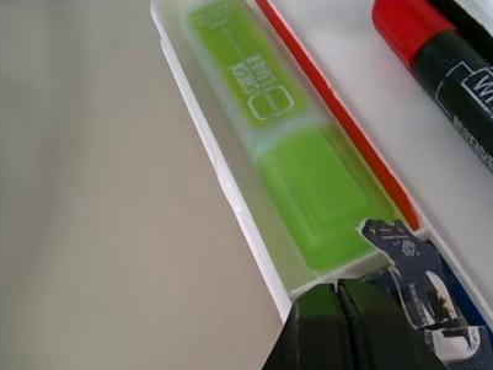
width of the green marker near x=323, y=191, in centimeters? 2.3 cm
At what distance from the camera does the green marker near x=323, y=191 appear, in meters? 0.118 m
